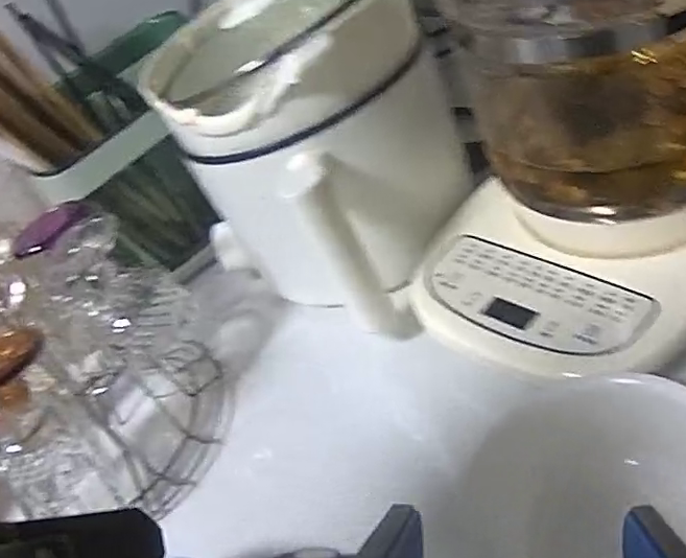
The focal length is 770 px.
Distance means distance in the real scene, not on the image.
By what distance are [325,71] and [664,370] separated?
238 millimetres

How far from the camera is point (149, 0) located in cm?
62.0

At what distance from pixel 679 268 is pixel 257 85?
241 mm

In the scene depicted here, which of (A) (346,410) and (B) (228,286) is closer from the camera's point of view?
(A) (346,410)

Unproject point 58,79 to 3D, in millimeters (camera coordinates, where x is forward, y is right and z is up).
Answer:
(566, -228, 154)

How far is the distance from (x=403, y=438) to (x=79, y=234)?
0.758ft

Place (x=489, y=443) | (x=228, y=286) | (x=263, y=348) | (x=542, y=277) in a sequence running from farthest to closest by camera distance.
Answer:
1. (x=228, y=286)
2. (x=263, y=348)
3. (x=542, y=277)
4. (x=489, y=443)

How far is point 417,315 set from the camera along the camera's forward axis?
0.435 metres

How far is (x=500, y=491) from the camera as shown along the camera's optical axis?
322mm

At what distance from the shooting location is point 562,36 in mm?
316

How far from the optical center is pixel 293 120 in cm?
41.8

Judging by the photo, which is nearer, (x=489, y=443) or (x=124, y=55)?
(x=489, y=443)

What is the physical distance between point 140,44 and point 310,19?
0.273 m

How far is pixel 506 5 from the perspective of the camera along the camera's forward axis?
324 mm

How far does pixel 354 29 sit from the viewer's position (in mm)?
406

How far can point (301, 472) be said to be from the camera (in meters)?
0.427

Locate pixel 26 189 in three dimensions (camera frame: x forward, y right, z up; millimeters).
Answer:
(548, -241, 68)

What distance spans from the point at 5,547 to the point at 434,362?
0.341 metres

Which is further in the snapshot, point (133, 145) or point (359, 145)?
point (133, 145)

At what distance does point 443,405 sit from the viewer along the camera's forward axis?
418mm

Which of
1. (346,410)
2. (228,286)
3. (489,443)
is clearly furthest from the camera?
(228,286)

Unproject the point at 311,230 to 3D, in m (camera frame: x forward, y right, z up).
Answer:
(0.398, -0.016, 0.025)

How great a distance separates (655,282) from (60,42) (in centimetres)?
46.3
